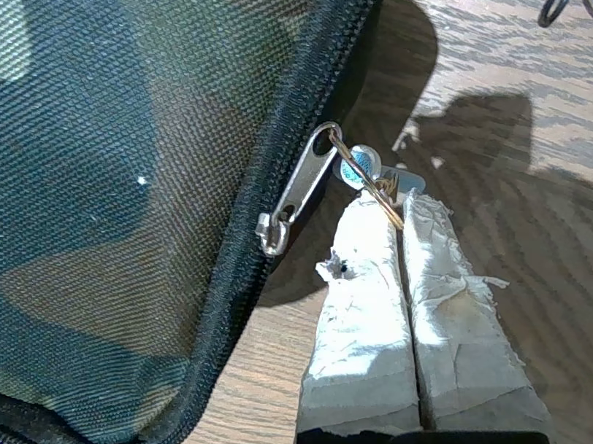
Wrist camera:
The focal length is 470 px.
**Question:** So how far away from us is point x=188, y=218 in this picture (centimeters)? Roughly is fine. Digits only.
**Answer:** 12

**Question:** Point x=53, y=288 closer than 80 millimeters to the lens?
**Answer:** no

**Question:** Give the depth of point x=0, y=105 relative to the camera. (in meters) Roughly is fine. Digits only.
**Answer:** 0.11

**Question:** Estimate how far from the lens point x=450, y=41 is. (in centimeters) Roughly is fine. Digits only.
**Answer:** 26

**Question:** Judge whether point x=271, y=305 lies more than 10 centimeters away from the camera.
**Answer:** yes

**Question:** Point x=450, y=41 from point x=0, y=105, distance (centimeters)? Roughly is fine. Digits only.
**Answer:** 23

